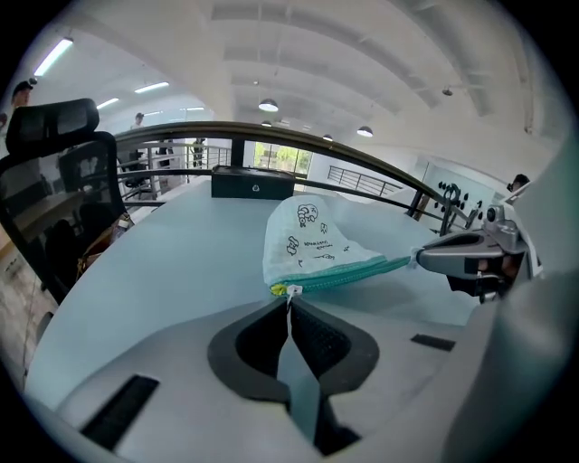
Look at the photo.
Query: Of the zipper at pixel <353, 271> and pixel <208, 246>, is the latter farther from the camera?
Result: yes
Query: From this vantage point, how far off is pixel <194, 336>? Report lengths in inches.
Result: 4.0 in
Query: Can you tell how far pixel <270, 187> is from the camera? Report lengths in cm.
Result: 39.1 cm
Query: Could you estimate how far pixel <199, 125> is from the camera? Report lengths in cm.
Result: 43.9 cm
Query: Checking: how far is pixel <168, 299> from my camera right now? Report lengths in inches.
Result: 4.2 in
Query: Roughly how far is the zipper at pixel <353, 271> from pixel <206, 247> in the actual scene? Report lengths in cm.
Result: 20.4 cm
